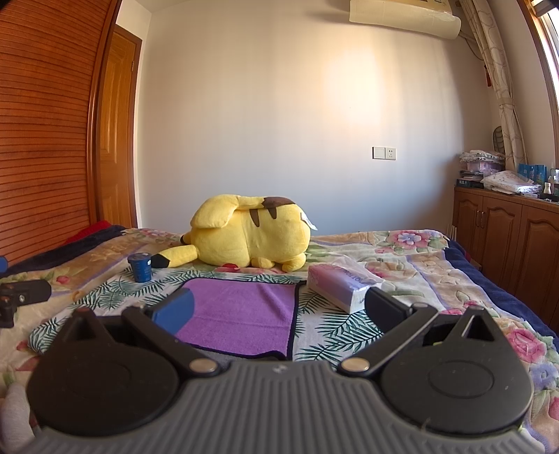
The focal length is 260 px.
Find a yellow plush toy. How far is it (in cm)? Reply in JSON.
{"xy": [261, 232], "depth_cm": 76.6}
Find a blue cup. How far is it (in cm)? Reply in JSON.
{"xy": [140, 261], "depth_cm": 57.6}
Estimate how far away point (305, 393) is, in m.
0.047
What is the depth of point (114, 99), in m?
1.451
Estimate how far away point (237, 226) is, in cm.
76.9
